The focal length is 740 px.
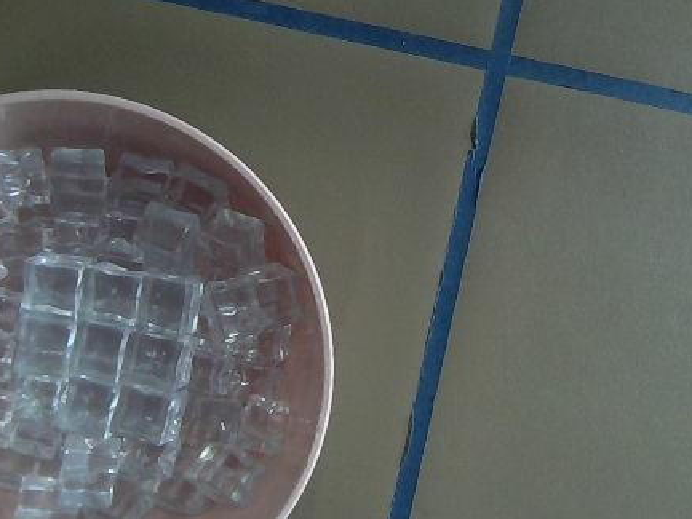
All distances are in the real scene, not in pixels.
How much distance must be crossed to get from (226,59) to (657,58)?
0.213 metres

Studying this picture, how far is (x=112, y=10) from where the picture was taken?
14.50 inches

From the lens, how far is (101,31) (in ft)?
1.211

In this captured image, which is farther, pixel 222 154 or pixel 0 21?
pixel 0 21

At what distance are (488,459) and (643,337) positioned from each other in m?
0.099

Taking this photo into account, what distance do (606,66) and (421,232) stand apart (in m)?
0.123

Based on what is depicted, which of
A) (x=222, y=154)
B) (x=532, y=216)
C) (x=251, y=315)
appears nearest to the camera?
(x=222, y=154)

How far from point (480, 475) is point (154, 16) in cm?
27.9

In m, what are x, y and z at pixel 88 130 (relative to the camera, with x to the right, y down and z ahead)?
(-0.105, -0.053, 0.309)

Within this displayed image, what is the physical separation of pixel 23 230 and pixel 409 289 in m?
0.177

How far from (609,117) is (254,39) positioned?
17.9cm

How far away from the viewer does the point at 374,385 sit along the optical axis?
0.371 metres

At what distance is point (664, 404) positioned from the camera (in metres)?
0.364

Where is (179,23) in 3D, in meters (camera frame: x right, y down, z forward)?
(-0.081, -0.116, 0.367)

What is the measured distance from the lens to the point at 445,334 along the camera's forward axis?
368mm

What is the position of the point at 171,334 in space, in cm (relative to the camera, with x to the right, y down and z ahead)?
(-7.3, 3.2, 31.8)

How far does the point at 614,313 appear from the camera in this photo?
363 mm

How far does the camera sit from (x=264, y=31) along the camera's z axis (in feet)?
1.197

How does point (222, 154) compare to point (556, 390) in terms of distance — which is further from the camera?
point (556, 390)

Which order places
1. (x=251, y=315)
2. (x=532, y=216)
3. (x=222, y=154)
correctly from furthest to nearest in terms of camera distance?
(x=532, y=216) → (x=251, y=315) → (x=222, y=154)

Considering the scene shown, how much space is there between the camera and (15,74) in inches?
14.67

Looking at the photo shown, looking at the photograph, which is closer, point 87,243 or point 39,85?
point 87,243

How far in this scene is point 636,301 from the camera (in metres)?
0.362
